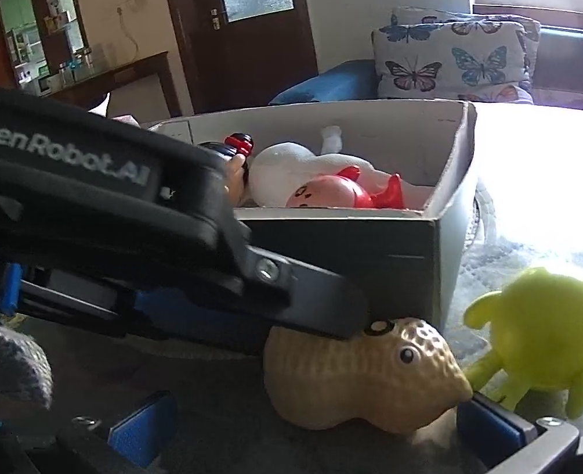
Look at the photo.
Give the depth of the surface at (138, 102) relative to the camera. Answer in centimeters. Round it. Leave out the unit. 263
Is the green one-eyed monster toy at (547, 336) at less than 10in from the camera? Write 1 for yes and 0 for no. 1
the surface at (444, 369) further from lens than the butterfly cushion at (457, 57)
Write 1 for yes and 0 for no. 0
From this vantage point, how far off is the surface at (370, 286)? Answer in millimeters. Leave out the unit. 152
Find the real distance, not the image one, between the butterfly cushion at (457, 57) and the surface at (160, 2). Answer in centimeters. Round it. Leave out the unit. 178
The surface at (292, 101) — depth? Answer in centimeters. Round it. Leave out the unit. 134
